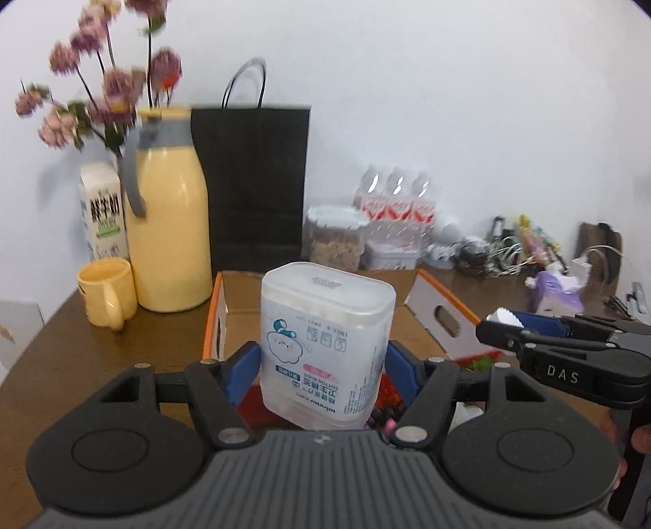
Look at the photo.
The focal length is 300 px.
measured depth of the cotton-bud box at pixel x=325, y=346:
12.0 cm
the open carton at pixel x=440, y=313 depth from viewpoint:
44.5 cm
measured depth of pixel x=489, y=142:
68.4 cm
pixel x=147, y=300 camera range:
42.6 cm
